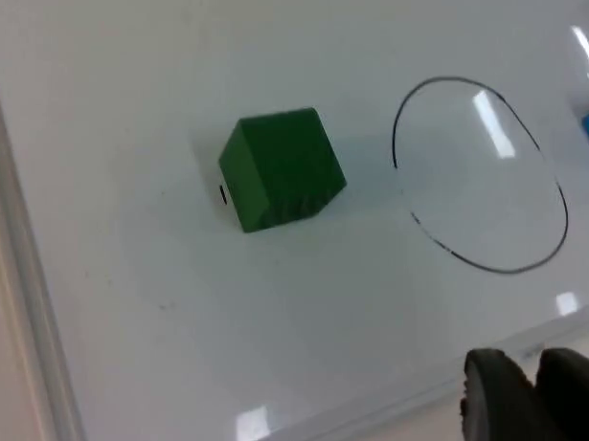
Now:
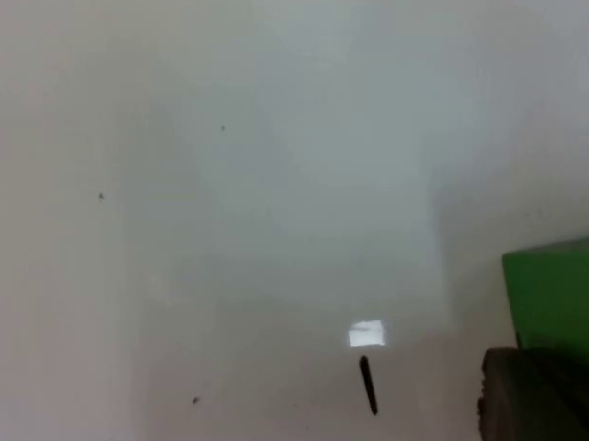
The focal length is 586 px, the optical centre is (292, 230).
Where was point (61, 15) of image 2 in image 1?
[121, 90]
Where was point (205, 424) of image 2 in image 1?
[176, 220]
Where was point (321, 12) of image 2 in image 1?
[211, 93]
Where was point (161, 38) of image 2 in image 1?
[155, 98]
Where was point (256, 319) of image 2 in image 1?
[192, 188]
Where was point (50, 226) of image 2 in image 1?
[119, 153]
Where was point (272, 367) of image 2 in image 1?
[199, 204]
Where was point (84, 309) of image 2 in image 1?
[132, 180]
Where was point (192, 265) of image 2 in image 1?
[169, 169]
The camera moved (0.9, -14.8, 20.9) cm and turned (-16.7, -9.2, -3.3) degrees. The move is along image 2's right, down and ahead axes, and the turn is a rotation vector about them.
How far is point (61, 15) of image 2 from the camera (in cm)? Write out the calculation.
Match in image 1: (121, 90)
Lens distortion: small
Without the rotation = (121, 90) rotated by (16.7, 9.2, 3.3) degrees = (219, -110)
Parallax in x = 219 − 61 = 158 px
Pixels from centre = 219 − 292 = -73 px
Depth = (focal length × move right − pixels from centre × move ahead) ÷ parallax = (586 × 0.9 − (-73) × 20.9) ÷ 158 = (527.4 − (-1525.7)) ÷ 158 = 2053.1 ÷ 158 = 13.0 cm
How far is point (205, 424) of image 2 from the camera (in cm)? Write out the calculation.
Match in image 1: (176, 220)
Lens distortion: small
Without the rotation = (176, 220) rotated by (16.7, 9.2, 3.3) degrees = (275, 41)
Parallax in y = 41 − 424 = -383 px
Pixels from centre = 41 − 230 = -189 px
Depth = (focal length × move down − pixels from centre × move ahead) ÷ parallax = (586 × (-14.8) − (-189) × 20.9) ÷ (-383) = (-8672.8 − (-3950.1)) ÷ (-383) = -4722.7 ÷ (-383) = 12.3 cm
